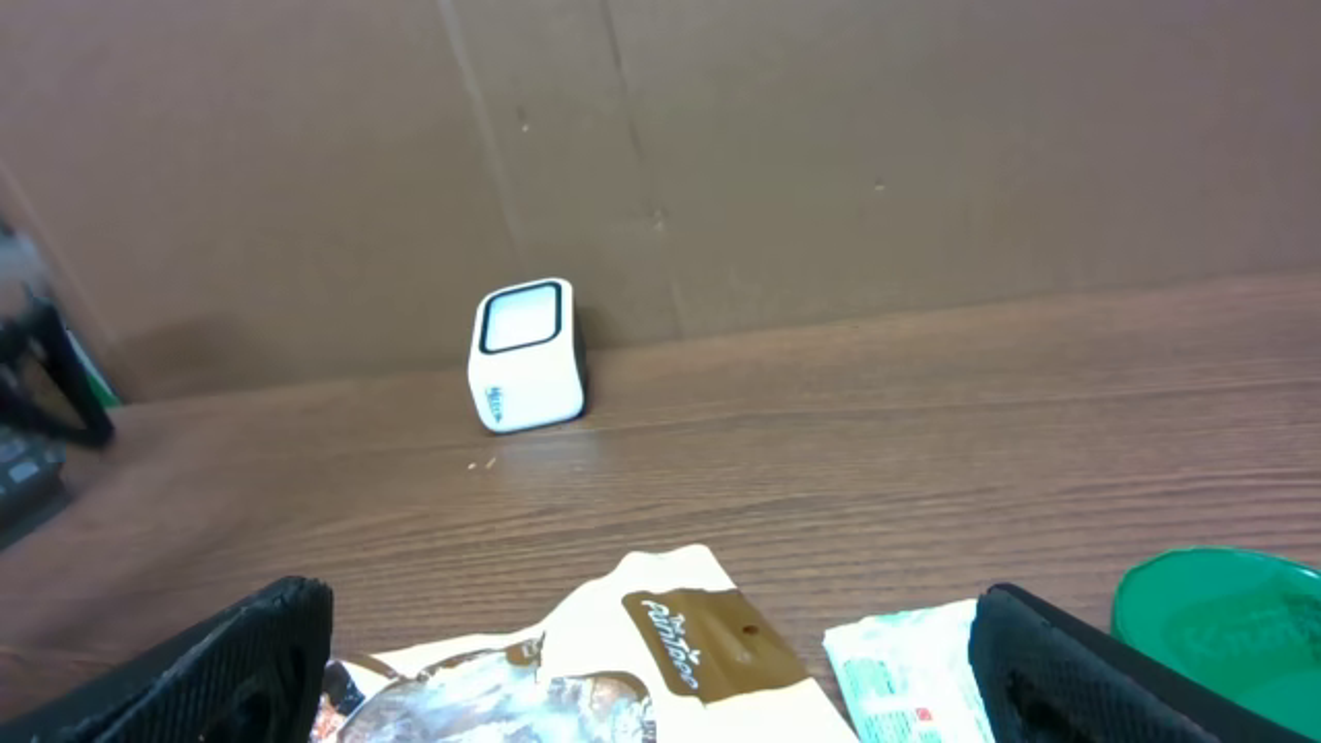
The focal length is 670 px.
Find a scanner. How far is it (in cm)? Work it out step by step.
Position in the image: (525, 356)
Edges: (467, 368), (582, 345)
Apparent size = √((582 - 467)² + (368 - 345)²) = 117 px
Physical size ≈ 9.5 cm
Distance from the camera = focal length × physical size / apparent size = 670 × 9.5 / 117 = 54.4 cm
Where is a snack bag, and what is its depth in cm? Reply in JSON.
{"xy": [682, 632], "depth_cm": 29.7}
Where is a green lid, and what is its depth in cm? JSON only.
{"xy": [1229, 605], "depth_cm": 18.4}
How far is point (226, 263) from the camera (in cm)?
75.5
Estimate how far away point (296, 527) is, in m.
0.499
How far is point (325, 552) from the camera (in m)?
0.462
